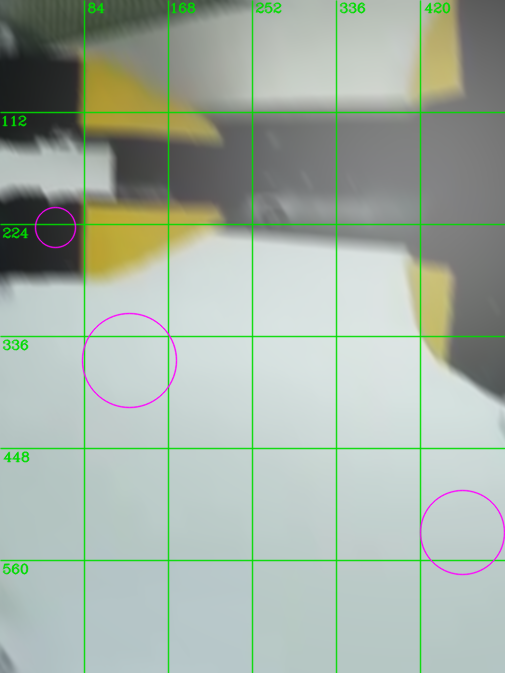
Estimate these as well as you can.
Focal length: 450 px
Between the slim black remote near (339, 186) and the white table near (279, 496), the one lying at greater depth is the white table.
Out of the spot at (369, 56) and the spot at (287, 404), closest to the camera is the spot at (369, 56).
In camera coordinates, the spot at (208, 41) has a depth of 6 in.
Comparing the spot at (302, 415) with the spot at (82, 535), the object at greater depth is the spot at (82, 535).
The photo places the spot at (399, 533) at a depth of 7 in.
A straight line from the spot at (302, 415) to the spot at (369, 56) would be 5 in long.
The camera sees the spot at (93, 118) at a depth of 4 in.
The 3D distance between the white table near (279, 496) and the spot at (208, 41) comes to 8 in.
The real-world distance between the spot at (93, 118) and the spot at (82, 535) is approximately 11 in.
